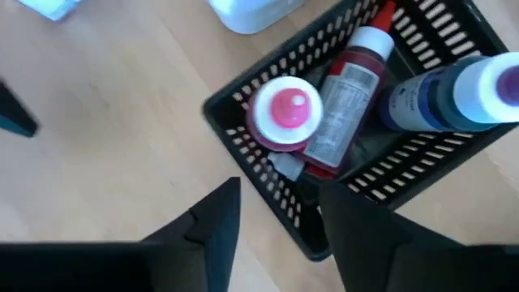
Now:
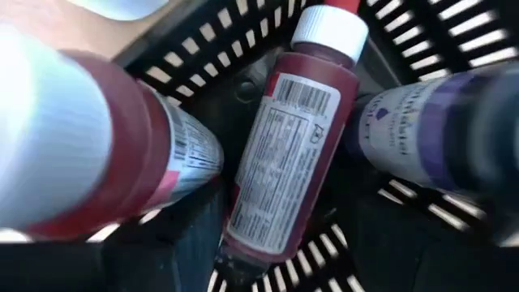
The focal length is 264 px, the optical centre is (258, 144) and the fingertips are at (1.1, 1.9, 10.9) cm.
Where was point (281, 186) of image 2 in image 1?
[343, 127]
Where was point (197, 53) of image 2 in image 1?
[293, 60]
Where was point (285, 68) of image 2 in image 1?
[348, 60]
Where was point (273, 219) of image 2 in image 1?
[336, 146]
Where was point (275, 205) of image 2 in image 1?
[338, 138]
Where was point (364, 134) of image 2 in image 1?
[392, 104]
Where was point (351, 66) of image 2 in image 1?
[383, 62]
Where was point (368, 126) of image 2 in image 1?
[394, 99]
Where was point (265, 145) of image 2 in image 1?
[335, 103]
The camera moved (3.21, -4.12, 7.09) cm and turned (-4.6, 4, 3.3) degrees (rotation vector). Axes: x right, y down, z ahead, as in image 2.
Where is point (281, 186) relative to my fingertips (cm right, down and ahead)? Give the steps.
Same point in image 1: (343, 127)
Lens distortion: small
Without the rotation = (343, 127) rotated by (4.6, -4, -3.3) degrees = (322, 102)
Parallax in y = 102 - 186 = -84 px
Pixels from centre = 102 - 144 = -42 px
Depth = (focal length × move down - pixels from centre × move ahead) / parallax = (264 × (-4.12) - (-42) × 7.09) / (-84) = (-1087.68 - (-297.78)) / (-84) = -789.9 / (-84) = 9.4 cm
Right of the camera = (x - centre x) × depth / focal length = (281 - 258) × 9.4 / 264 = 0.8 cm
Down from the camera = (y - centre y) × depth / focal length = (186 - 144) × 9.4 / 264 = 1.5 cm
From the fingertips = (right, down, depth) - fingertips = (0.8, 1.5, 9.4) - (1.1, 1.9, 10.9) = (-0.3, -0.4, -1.5) cm
Would closing now pinch that exact spot? yes
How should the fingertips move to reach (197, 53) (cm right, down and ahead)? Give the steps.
Same point in image 1: (293, 60)
Lens distortion: small
Without the rotation = (293, 60) rotated by (4.6, -4, -3.3) degrees = (270, 35)
Parallax in x = 270 - 197 = 73 px
Pixels from centre = 270 - 258 = 12 px
Depth = (focal length × move right - pixels from centre × move ahead) / parallax = (264 × 3.21 - 12 × 7.09) / 73 = (847.44 - 85.08) / 73 = 762.36 / 73 = 10.4 cm
Right of the camera = (x - centre x) × depth / focal length = (197 - 258) × 10.4 / 264 = -2.4 cm
Down from the camera = (y - centre y) × depth / focal length = (53 - 144) × 10.4 / 264 = -3.6 cm
From the fingertips = (right, down, depth) - fingertips = (-2.4, -3.6, 10.4) - (1.1, 1.9, 10.9) = (-3.5, -5.5, -0.5) cm
Would closing now pinch that exact spot? no
